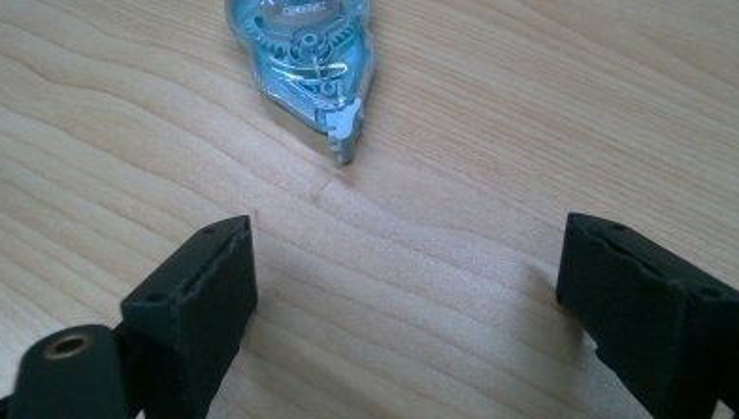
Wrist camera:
straight-line distance the blue correction-tape dispenser at pixel <302, 53> to the surface at <613, 412>: 127 mm
straight-line distance the surface at <59, 306> to the surface at <483, 2>: 174 mm
straight-line distance the surface at <74, 61> to the surface at <146, 25>: 28 mm
straight-line distance the surface at <617, 391> to the surface at <645, 46>: 125 mm
camera-to-blue correction-tape dispenser at pixel <302, 53> distance: 129 mm
which nearer the surface at <613, 412> or the surface at <74, 61>: the surface at <613, 412>
closest between the surface at <645, 46> and the surface at <617, 391>: the surface at <617, 391>
